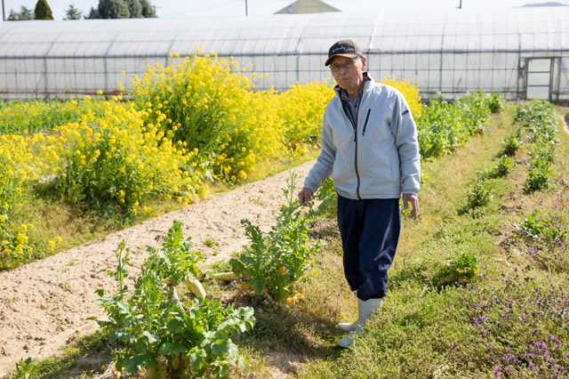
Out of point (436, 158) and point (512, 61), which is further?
point (512, 61)

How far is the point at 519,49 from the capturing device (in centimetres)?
1762

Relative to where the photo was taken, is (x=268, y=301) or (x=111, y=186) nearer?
(x=268, y=301)

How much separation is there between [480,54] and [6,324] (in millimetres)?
17307

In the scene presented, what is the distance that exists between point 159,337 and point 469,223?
3494 mm

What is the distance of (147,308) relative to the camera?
7.61 ft

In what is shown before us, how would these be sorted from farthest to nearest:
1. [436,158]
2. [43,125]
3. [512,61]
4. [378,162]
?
1. [512,61]
2. [43,125]
3. [436,158]
4. [378,162]

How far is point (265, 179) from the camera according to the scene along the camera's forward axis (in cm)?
750

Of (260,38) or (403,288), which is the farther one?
(260,38)

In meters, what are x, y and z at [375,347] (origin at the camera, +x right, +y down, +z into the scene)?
(0.46, 0.80, 2.82)

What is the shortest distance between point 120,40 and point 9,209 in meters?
16.9

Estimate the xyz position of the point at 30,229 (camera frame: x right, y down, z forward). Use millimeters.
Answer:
(-2205, 351, 4816)

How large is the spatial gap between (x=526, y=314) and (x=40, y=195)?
4556 millimetres

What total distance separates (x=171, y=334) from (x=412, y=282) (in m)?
1.85

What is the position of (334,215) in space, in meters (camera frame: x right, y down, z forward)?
(0.48, 0.25, 5.28)

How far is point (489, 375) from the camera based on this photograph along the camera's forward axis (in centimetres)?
244

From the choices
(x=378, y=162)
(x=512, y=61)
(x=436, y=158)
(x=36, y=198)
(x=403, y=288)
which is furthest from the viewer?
(x=512, y=61)

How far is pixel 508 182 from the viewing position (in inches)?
264

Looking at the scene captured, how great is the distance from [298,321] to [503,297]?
1.17 meters

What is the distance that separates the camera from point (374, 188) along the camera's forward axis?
9.82 ft

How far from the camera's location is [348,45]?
294 cm

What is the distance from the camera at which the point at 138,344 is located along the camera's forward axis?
2.31 metres

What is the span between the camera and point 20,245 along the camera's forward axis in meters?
4.49
